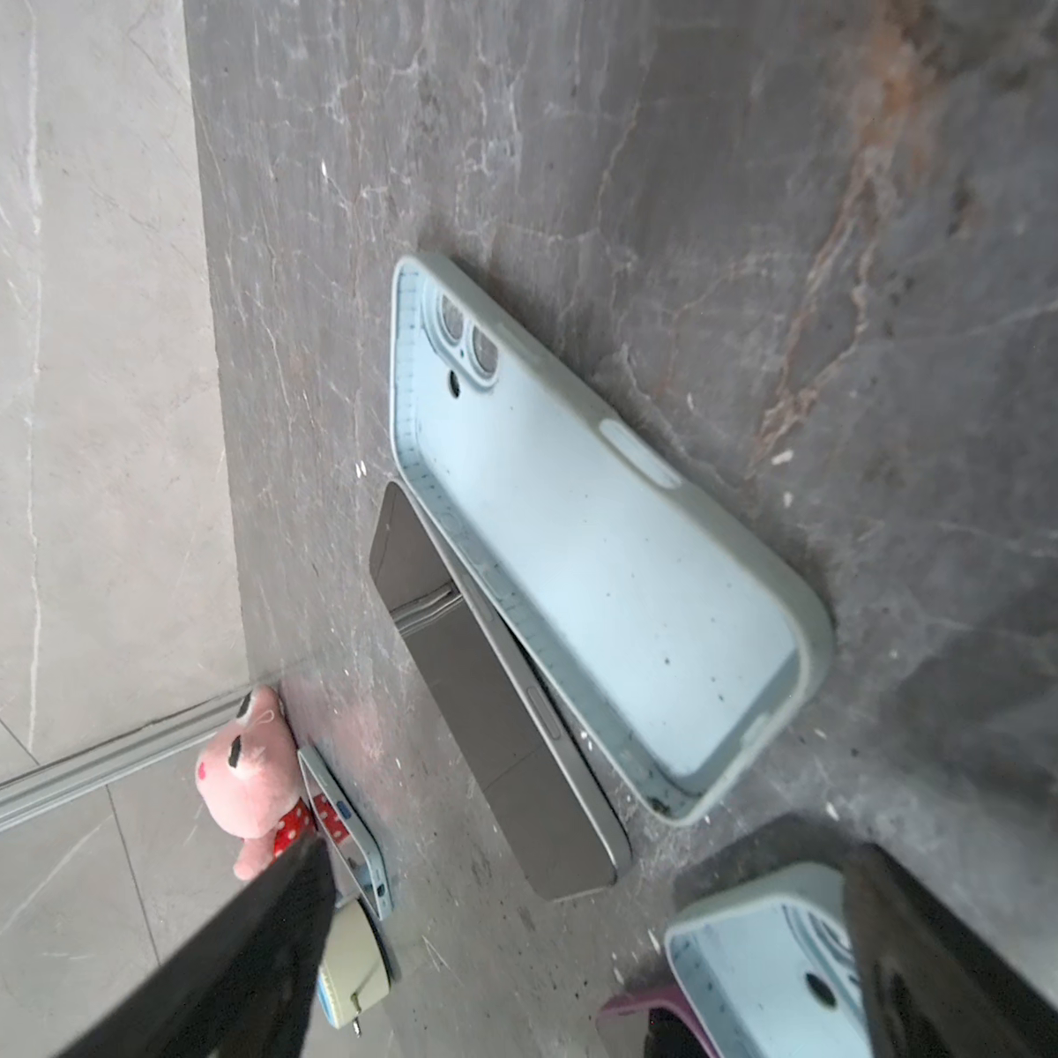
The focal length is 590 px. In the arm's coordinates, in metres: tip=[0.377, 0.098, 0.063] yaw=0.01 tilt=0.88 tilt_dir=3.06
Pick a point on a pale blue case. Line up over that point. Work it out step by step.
Pale blue case: pixel (680, 641)
Spot straight below the gripper: (761, 727)
Error right in the picture ≈ -0.024 m
Error up in the picture ≈ 0.007 m
Picture right, in the arm's axes = (cos(yaw), sin(yaw)) = (cos(0.01), sin(0.01)) = (1.000, 0.010)
Picture up, in the arm's axes = (-sin(yaw), cos(yaw)) = (-0.010, 1.000)
Move = error right * picture right + error up * picture up = -0.024 * (1.000, 0.010) + 0.007 * (-0.010, 1.000) = (-0.024, 0.007) m
Target = tip + move = (0.377, 0.098) + (-0.024, 0.007) = (0.353, 0.105) m
Length of the move = sqrt((-0.024)^2 + 0.007^2) = 0.025 m
Lined up to begin with (within 0.02 m)? 0.025 >= 0.02, so no
